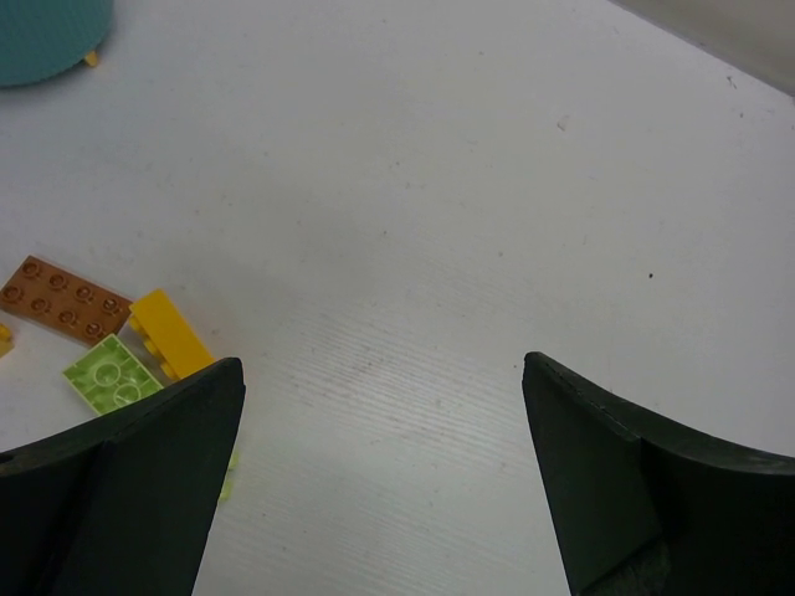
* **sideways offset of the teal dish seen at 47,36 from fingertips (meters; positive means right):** -0.200
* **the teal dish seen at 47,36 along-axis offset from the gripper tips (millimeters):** 222
